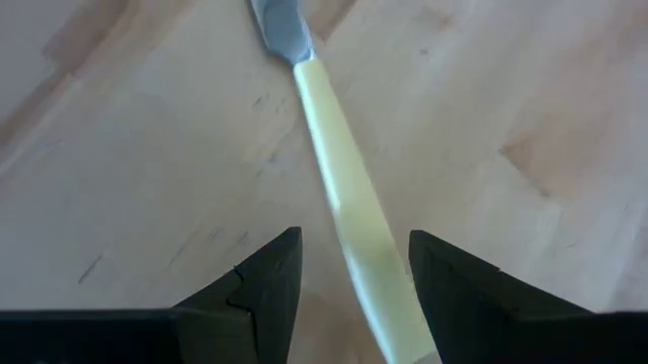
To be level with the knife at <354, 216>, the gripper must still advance 10 mm.
